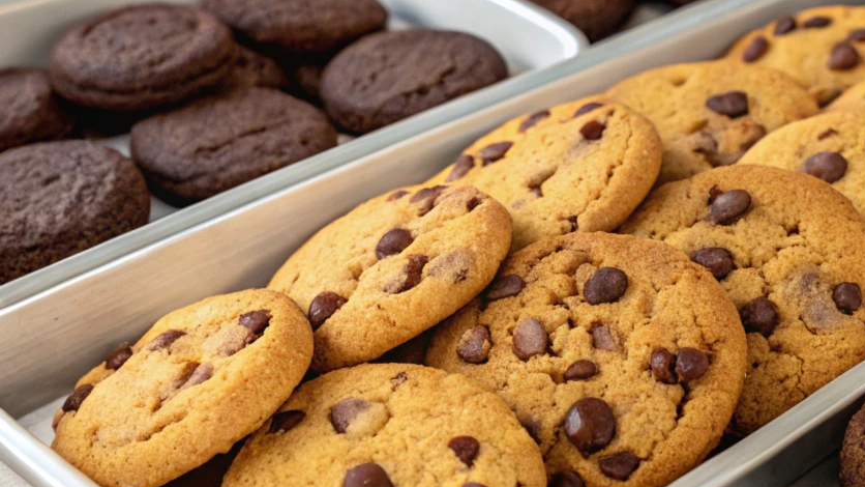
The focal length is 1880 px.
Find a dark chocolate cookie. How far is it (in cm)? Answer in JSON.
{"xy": [227, 142], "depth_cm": 54.9}
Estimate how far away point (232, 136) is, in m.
0.551
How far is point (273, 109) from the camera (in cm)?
56.6
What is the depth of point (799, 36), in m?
0.579
